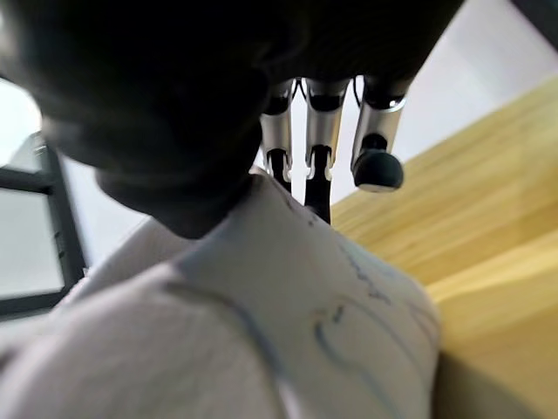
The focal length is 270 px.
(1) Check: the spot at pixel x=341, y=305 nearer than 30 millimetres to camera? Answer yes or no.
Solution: No.
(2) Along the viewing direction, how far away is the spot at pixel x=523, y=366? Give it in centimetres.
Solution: 10.5 centimetres.
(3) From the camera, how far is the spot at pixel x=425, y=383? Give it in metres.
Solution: 0.105 metres.
